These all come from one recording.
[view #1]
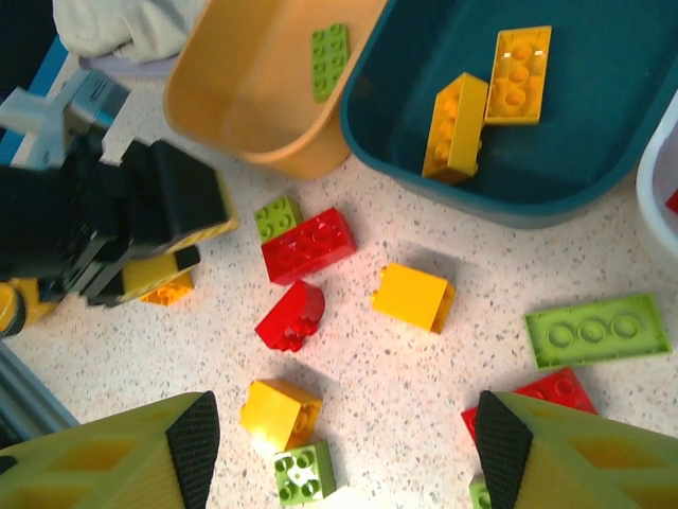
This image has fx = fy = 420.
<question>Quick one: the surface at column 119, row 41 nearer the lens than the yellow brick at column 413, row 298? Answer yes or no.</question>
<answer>No</answer>
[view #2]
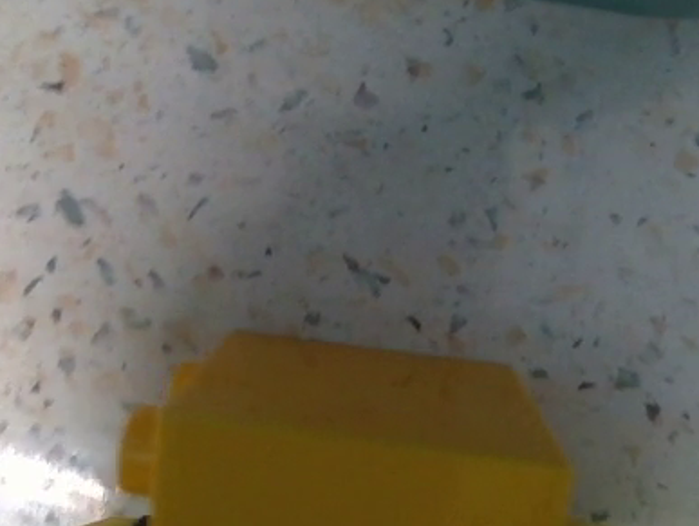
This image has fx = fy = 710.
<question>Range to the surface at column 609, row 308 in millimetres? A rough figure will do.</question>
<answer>92 mm</answer>
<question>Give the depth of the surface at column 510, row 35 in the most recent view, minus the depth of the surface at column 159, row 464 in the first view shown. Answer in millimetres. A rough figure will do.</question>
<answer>21 mm</answer>
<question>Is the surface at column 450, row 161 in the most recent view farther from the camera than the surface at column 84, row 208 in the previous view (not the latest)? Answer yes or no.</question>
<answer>No</answer>
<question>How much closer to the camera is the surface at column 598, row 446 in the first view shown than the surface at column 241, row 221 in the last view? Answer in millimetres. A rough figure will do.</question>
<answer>23 mm</answer>
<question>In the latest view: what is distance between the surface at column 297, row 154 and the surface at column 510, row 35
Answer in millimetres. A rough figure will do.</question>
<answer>30 mm</answer>
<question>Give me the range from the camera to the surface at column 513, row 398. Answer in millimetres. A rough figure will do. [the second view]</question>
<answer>82 mm</answer>
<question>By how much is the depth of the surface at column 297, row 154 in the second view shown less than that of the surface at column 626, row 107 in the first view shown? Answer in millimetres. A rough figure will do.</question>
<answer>156 mm</answer>
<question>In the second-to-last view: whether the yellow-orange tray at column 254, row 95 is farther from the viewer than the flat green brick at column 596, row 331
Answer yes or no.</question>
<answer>Yes</answer>
